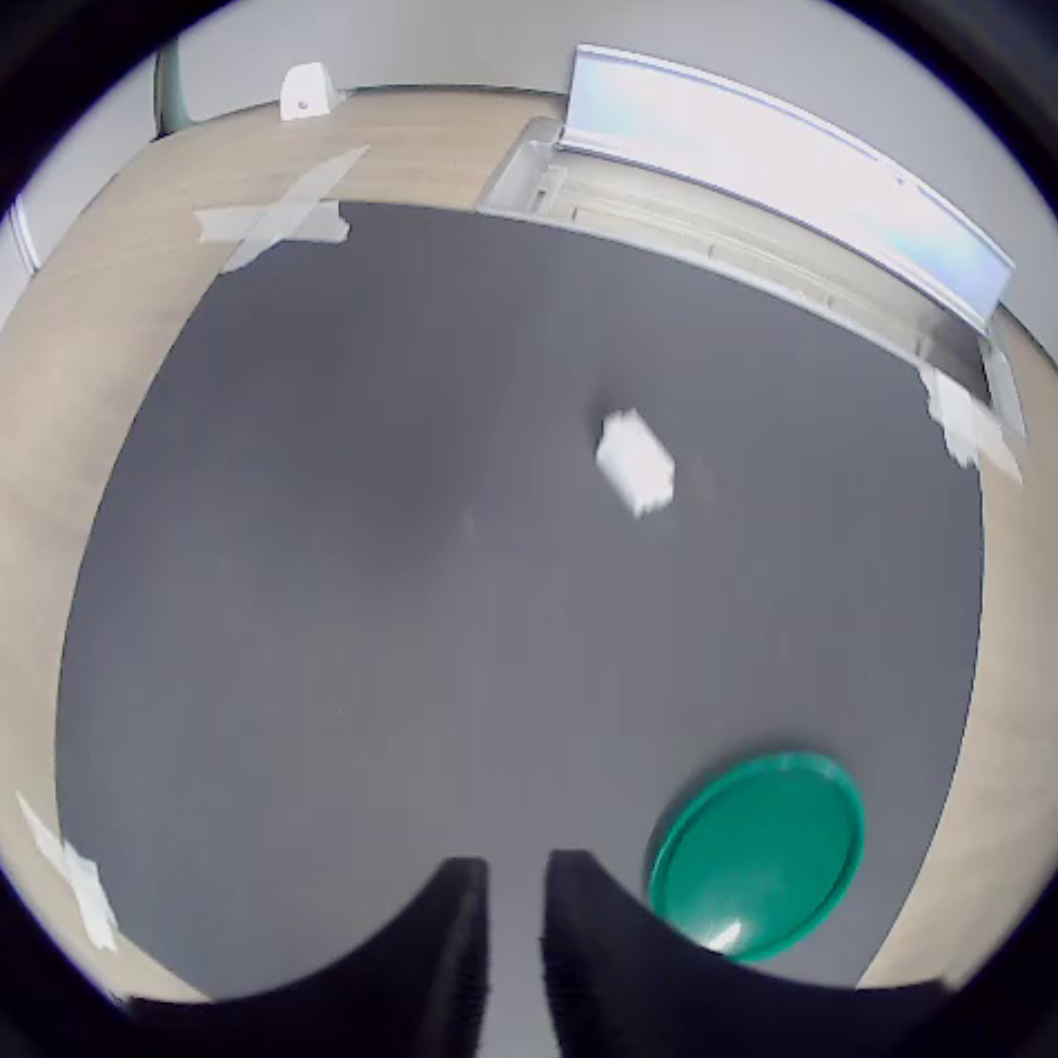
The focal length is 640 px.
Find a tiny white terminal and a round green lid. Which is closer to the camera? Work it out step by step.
Tiny white terminal: pixel (638, 459), depth ≈ 19.7 cm
Round green lid: pixel (762, 854), depth ≈ 17.7 cm
Depths: 17.7 < 19.7
Closer: round green lid
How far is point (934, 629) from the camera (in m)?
0.21
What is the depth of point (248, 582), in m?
0.20
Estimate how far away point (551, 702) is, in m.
0.19
